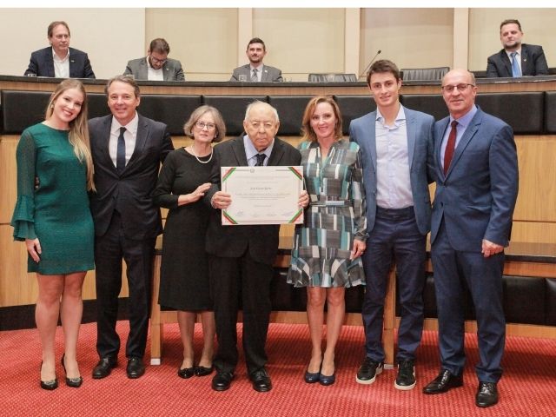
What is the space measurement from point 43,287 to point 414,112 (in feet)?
5.87

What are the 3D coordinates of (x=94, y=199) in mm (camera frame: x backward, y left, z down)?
(-2695, 833, -41)

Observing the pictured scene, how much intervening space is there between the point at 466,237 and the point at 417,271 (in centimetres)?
28

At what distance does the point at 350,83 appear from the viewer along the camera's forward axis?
4020mm

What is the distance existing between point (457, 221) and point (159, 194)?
130 centimetres

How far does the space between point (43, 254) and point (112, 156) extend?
52 centimetres

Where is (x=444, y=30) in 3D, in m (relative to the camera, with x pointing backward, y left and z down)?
(-7.75, -2.17, -2.32)

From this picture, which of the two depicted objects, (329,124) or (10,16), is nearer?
(329,124)

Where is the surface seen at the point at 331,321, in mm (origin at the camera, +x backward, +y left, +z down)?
(-2682, -241, 512)

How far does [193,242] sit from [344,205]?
700mm

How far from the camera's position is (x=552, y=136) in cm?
374

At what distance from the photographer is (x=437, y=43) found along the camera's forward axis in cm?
777

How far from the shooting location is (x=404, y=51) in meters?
7.88

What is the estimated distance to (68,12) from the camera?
22.7 ft

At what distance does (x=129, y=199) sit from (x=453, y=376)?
5.34ft

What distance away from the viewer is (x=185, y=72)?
25.3ft

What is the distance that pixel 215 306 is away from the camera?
260 centimetres

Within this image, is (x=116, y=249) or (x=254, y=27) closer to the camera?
(x=116, y=249)

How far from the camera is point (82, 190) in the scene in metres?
2.59

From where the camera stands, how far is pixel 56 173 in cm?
252

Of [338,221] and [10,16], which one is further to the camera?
[10,16]
